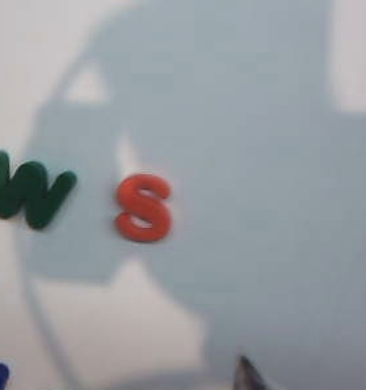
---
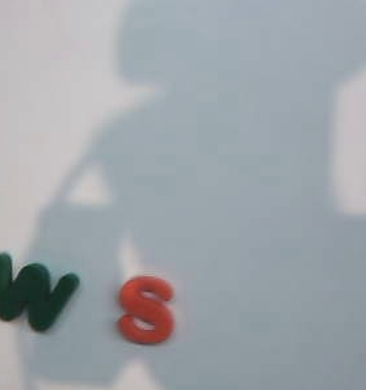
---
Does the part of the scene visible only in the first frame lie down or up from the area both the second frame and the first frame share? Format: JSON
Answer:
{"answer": "down"}
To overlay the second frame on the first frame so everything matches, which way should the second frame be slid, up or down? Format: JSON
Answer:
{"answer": "up"}
